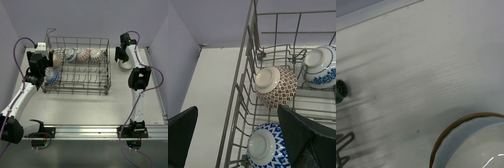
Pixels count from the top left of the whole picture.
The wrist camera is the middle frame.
[INFO] nearest to cam (the spot at (300, 135)|the blue-patterned bowl at (267, 146)): the spot at (300, 135)
[INFO] sensor-to-brown-patterned bowl at (276, 86) distance: 31.2 cm
[INFO] the blue-patterned bowl at (267, 146) to the brown-patterned bowl at (276, 86) straight line: 12.9 cm
